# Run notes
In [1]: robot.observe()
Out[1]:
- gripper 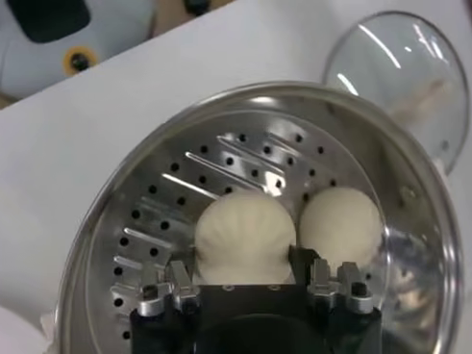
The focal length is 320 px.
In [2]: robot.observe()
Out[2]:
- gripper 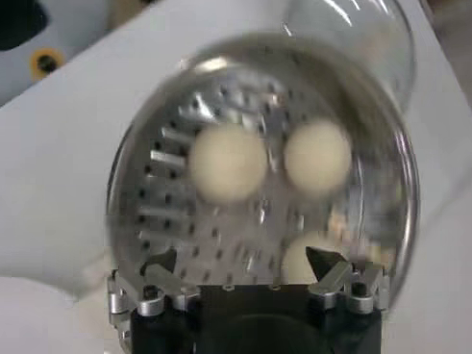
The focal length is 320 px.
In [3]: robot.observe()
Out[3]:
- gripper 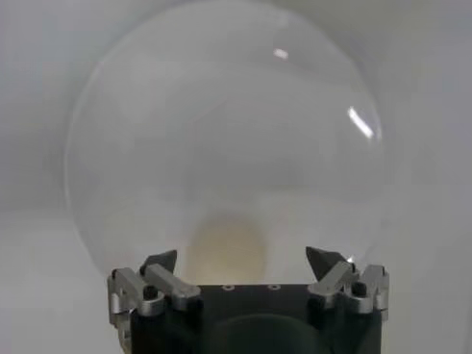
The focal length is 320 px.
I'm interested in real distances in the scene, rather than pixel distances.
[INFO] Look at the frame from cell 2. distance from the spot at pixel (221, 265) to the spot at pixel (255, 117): 0.157 metres
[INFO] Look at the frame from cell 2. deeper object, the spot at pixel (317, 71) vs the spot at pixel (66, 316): the spot at pixel (66, 316)
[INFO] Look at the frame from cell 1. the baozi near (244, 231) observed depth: 0.234 metres
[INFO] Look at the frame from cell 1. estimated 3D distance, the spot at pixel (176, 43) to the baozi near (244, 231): 0.284 metres
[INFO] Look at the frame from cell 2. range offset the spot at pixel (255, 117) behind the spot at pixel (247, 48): 0.075 metres
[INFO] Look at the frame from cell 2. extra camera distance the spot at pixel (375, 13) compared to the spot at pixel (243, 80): 0.258 metres
